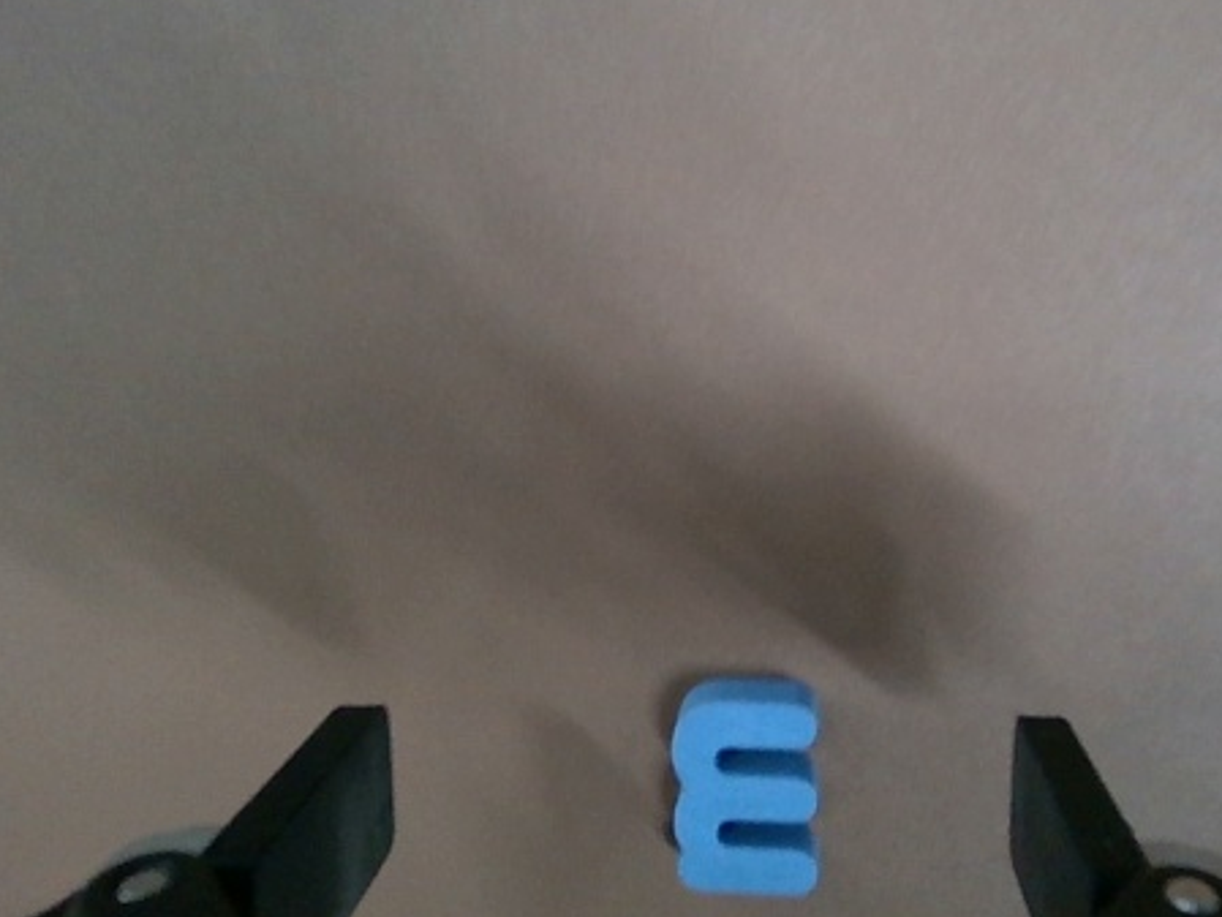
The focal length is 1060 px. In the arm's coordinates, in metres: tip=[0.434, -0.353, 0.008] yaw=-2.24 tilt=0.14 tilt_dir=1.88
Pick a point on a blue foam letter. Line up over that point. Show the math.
Blue foam letter: at (747, 730)
Spot straight below the gripper: (710, 740)
Offset right in the image ~ 0.005 m
Offset up in the image ~ 0.002 m
Image right, in the arm's axes = (cos(yaw), sin(yaw)) = (cos(-2.24), sin(-2.24)) = (-0.620, -0.784)
Image up, in the arm's axes = (-sin(yaw), cos(yaw)) = (0.784, -0.620)
Move = offset right * image right + offset up * image up = 0.005 * (-0.620, -0.784) + 0.002 * (0.784, -0.620) = (-0.002, -0.005) m
New position = tip + move = (0.434, -0.353) + (-0.002, -0.005) = (0.432, -0.358) m
Distance to move = sqrt((-0.002)**2 + (-0.005)**2) = 0.005 m
Already lined up (within 0.02 m)? 0.005 < 0.02, so yes
